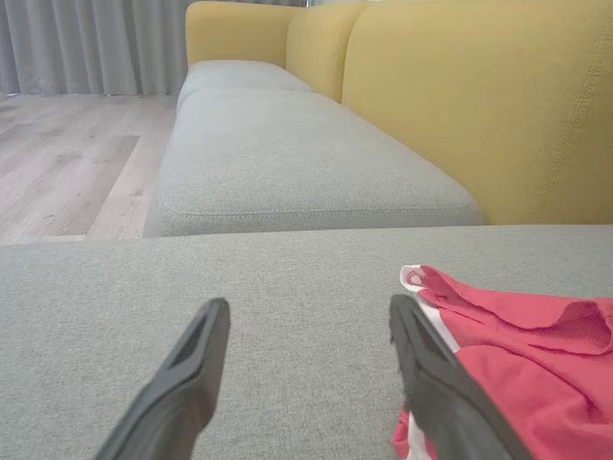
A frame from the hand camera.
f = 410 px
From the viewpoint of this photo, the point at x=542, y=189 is 0.662 metres away.
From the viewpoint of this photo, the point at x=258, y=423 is 0.217 metres away.
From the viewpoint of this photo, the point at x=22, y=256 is 0.390 metres away.
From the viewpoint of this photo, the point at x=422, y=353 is 0.083 metres away.
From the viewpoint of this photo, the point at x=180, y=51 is 3.468 metres away.
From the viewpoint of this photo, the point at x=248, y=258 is 0.392 metres away.
